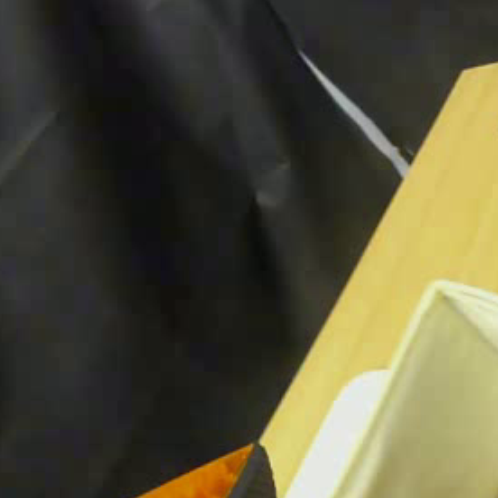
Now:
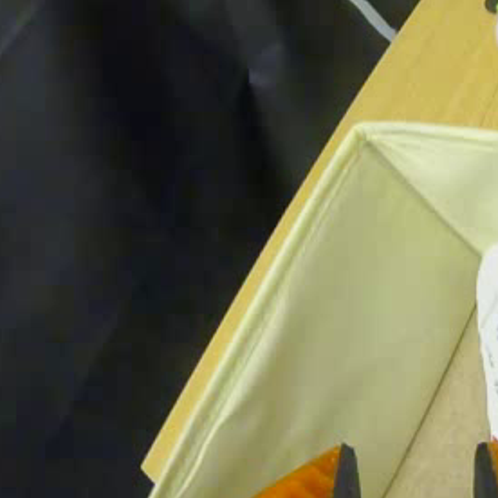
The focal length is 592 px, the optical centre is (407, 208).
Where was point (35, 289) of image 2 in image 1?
[49, 400]
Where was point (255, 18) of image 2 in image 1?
[263, 134]
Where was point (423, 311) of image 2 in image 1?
[487, 437]
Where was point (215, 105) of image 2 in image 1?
[225, 220]
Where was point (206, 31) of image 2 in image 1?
[215, 146]
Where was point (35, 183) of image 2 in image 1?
[48, 294]
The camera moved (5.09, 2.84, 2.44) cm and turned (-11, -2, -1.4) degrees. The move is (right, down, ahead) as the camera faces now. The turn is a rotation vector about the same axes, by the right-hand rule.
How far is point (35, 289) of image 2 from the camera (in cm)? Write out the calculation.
Match in image 1: (49, 400)
Lens distortion: too large to triangulate
Depth by eye ≈ 75.8 cm
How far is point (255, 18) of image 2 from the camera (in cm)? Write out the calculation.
Match in image 1: (263, 134)
Lens distortion: too large to triangulate
Depth by eye ≈ 99.3 cm
